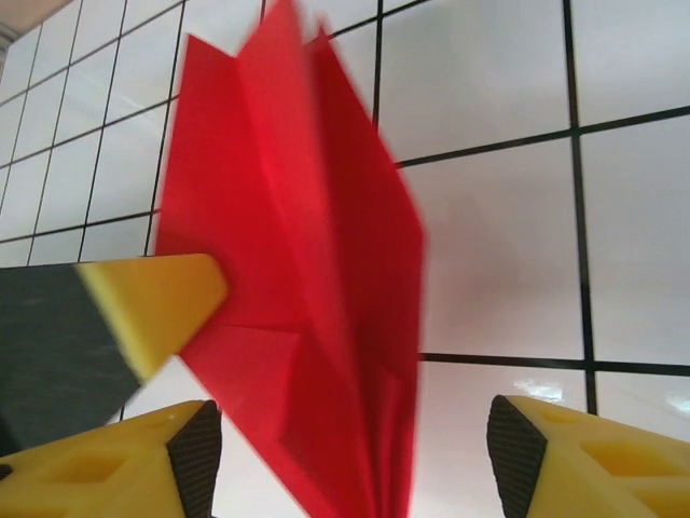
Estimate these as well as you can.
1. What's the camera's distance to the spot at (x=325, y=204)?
13 cm.
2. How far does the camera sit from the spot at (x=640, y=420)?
15 cm.
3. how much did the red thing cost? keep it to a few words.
can't tell from the photo
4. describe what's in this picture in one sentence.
a folded red sheet, maybe paper or cloth, is in front of a white tiled surface with dark grid lines, with yellow and black gripper parts at the edges.
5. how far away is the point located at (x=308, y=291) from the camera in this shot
13 cm.
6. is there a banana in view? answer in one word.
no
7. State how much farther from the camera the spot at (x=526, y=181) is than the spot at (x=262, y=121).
5 cm.
